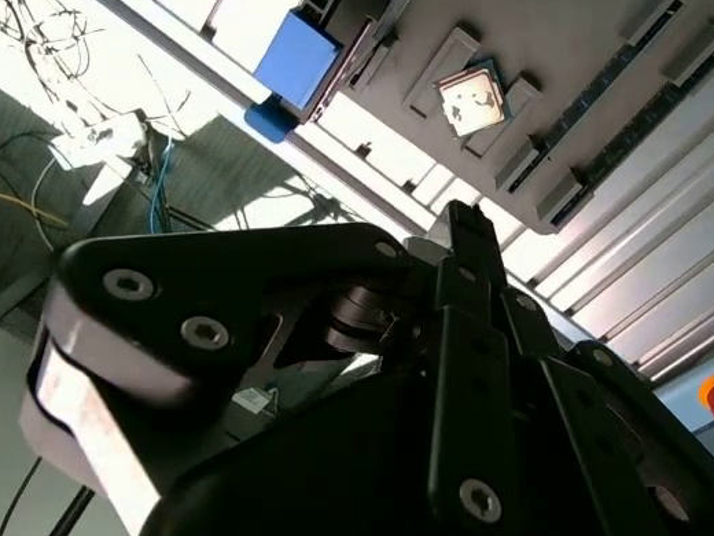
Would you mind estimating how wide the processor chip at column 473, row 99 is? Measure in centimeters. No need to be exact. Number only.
4

